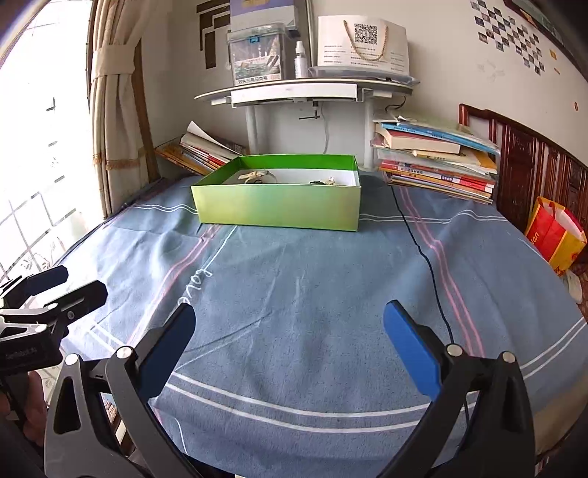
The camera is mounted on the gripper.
Question: Would you say the spot at pixel (443, 218) or the spot at pixel (404, 182) is farther from the camera?
Answer: The spot at pixel (404, 182)

Question: The spot at pixel (400, 191) is how far from the camera? Answer in cm.
Answer: 44.7cm

Question: What's the 3D distance the spot at pixel (404, 182) to the spot at pixel (400, 191)? Answer in cm.
Answer: 3.3cm

Question: Which one is deeper in the image, the spot at pixel (313, 176) or the spot at pixel (325, 308)?
Answer: The spot at pixel (313, 176)

